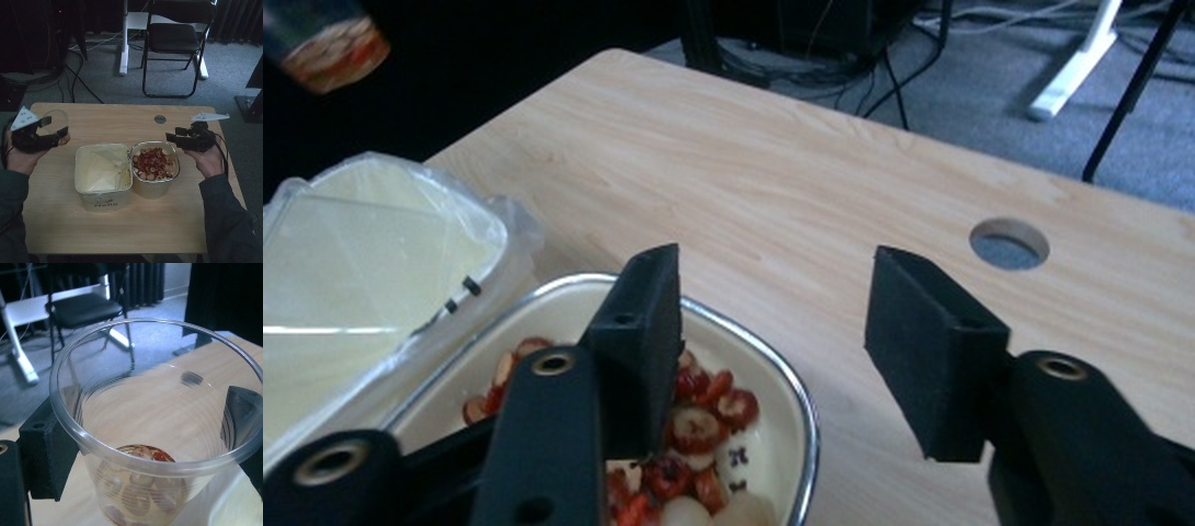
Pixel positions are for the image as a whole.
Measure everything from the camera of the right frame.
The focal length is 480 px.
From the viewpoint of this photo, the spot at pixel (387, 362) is 0.163m away.
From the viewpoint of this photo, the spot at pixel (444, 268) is 0.213m away.
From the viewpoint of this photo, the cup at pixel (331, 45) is 0.249m away.
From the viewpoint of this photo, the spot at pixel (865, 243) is 0.350m away.
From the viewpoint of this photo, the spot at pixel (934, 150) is 0.405m away.
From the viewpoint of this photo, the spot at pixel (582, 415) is 0.060m away.
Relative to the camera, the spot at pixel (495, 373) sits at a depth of 0.187m.
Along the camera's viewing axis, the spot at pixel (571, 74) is 0.615m out.
